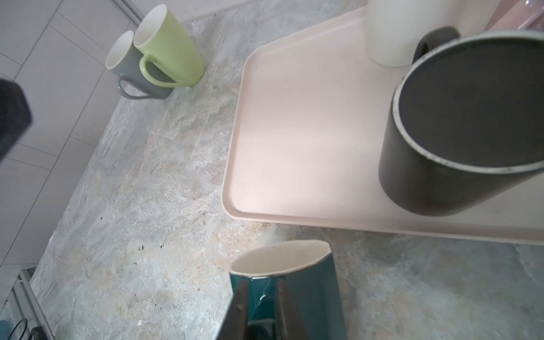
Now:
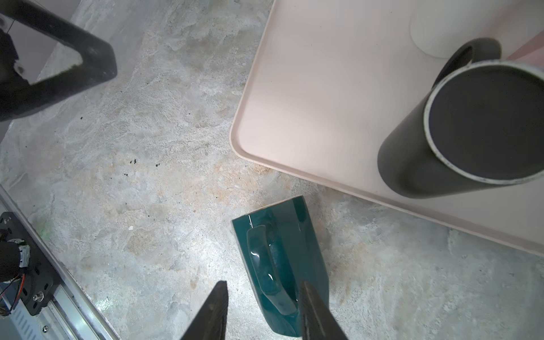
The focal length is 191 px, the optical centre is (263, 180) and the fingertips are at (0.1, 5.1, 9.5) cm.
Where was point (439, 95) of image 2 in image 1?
[403, 94]
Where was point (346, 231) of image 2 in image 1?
[372, 278]
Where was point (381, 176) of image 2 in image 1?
[391, 199]
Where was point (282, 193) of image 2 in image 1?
[285, 247]
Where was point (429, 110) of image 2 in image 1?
[398, 113]
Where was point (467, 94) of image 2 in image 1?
[436, 83]
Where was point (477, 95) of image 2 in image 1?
[449, 80]
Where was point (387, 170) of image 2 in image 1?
[394, 189]
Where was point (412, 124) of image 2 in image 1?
[389, 133]
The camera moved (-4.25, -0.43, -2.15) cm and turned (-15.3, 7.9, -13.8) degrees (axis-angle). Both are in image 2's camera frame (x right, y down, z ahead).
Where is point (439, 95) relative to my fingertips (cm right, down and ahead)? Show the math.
Same point in image 1: (403, 94)
Lens distortion: small, but non-square pixels can throw off triangulation
Depth ≈ 14.1 cm
Right of the camera ≈ 13.1 cm
Down from the camera ≈ -5.9 cm
Offset = (right, down, depth) − fingertips = (13.1, -5.9, 14.1) − (0.1, 5.1, 9.5) = (13.0, -11.0, 4.6) cm
Between the fingers? no
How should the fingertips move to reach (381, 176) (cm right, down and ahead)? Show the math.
Same point in image 1: (391, 199)
Lens distortion: small
With the camera's turn undone = (391, 199) rotated by (15.3, -7.9, 13.8) degrees = (353, 173)
Parallax in x = 353 − 381 = -28 px
Pixels from centre = 353 − 263 = 90 px
Depth = (focal length × move right − pixels from centre × move ahead) / parallax = (191 × (-4.25) − 90 × (-2.15)) / (-28) = (-811.75 − (-193.5)) / (-28) = -618.25 / (-28) = 22.1 cm
Right of the camera ≈ 13.8 cm
Down from the camera ≈ -0.4 cm
Offset = (right, down, depth) − fingertips = (13.8, -0.4, 22.1) − (0.1, 5.1, 9.5) = (13.7, -5.5, 12.6) cm
Between the fingers? no
